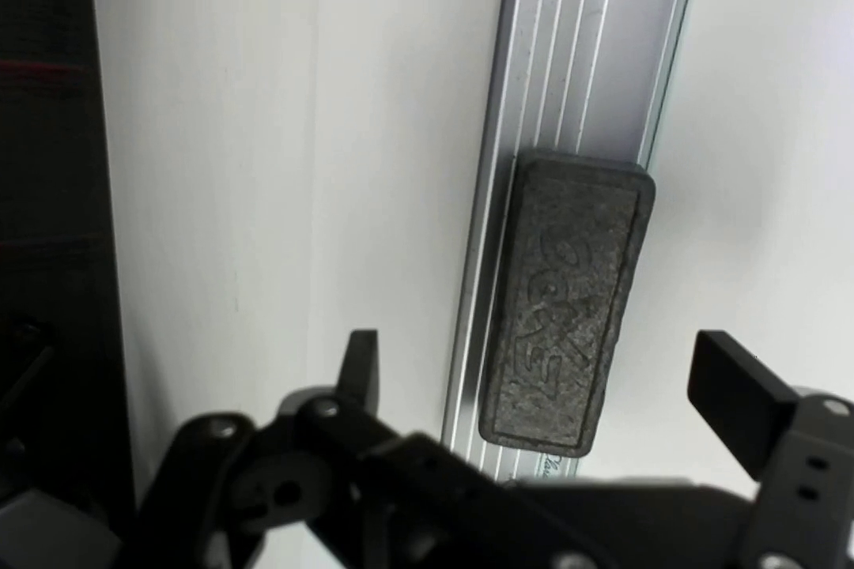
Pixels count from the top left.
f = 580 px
The dark grey block eraser has a depth from the camera of 21.4 cm.
The longest visible dimension of the dark grey block eraser is 12.2 cm.
The width across the dark grey block eraser works out to 4.8 cm.
